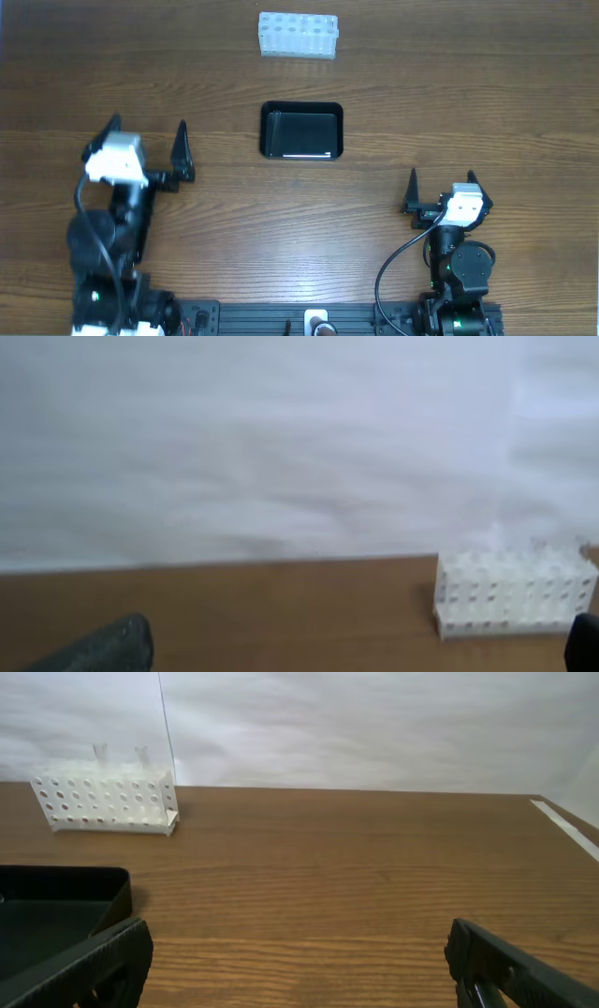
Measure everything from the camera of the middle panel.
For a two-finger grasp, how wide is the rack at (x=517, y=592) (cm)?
10.5 cm
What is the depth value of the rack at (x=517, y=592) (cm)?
49.2 cm
